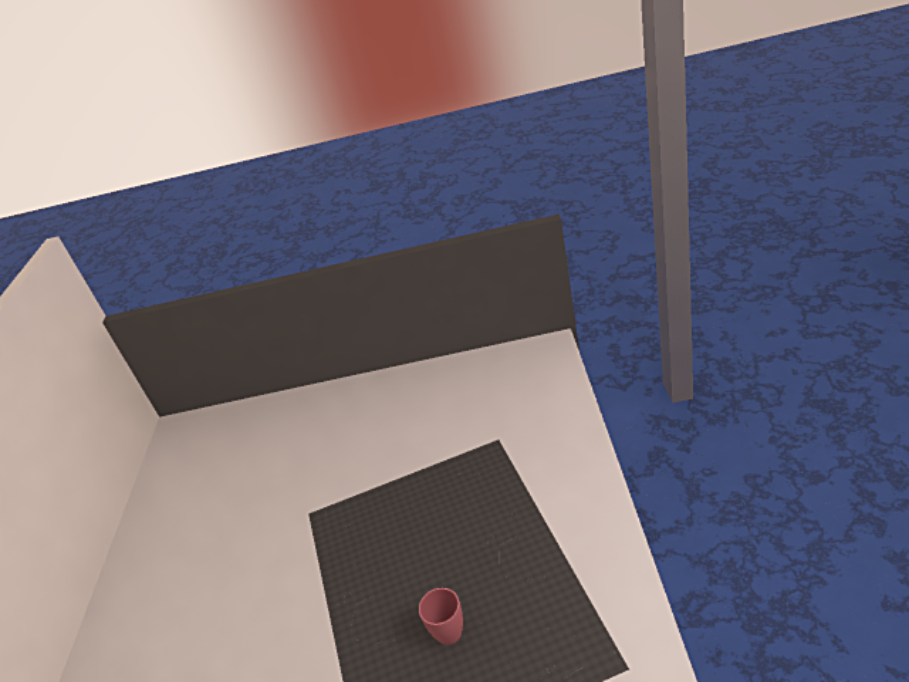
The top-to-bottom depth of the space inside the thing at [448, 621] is 2 in.
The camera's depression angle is 35 degrees.
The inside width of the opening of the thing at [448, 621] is 2 in.
